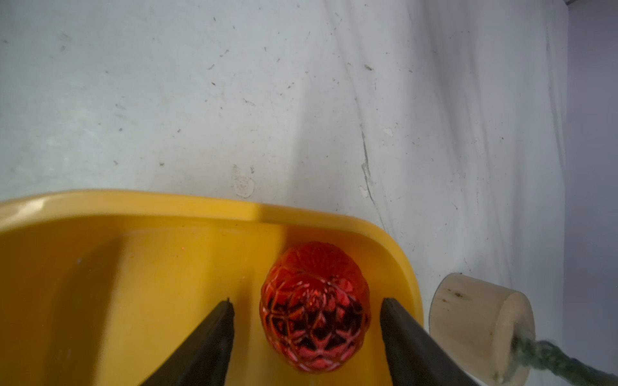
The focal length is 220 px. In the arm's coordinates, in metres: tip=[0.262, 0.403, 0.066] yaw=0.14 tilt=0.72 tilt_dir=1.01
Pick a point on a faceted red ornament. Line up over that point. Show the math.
Faceted red ornament: pixel (314, 307)
Going straight down, the gripper lands at: (305, 312)
Error right in the image ≈ 0.003 m
Error up in the image ≈ 0.002 m
Image right, in the arm's axes = (cos(yaw), sin(yaw)) = (cos(0.14), sin(0.14)) = (0.990, 0.140)
Image up, in the arm's axes = (-sin(yaw), cos(yaw)) = (-0.140, 0.990)
Move = error right · image right + error up · image up = 0.003 · (0.990, 0.140) + 0.002 · (-0.140, 0.990) = (0.003, 0.002) m
Goal = tip + move = (0.262, 0.403) + (0.003, 0.002) = (0.265, 0.405) m
Distance to move = √(0.003² + 0.002²) = 0.004 m
Lined up before moving (within 0.02 m)? 0.004 < 0.02, so yes
